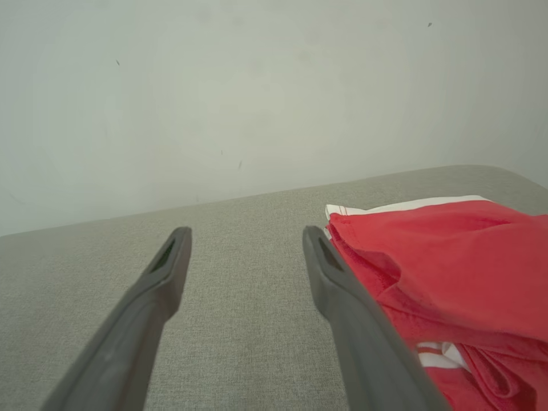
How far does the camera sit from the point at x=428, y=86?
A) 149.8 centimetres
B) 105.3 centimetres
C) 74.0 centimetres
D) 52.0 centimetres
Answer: D
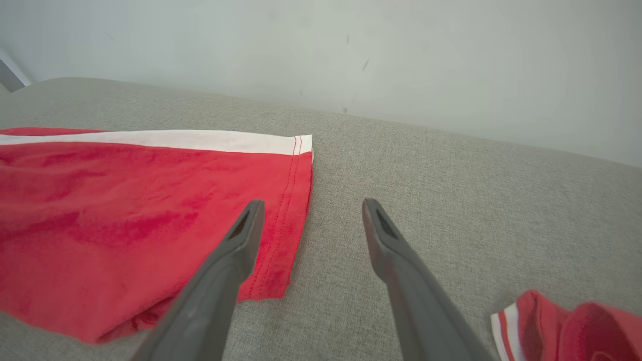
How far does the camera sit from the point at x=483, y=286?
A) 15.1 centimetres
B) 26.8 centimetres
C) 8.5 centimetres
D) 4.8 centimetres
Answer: A
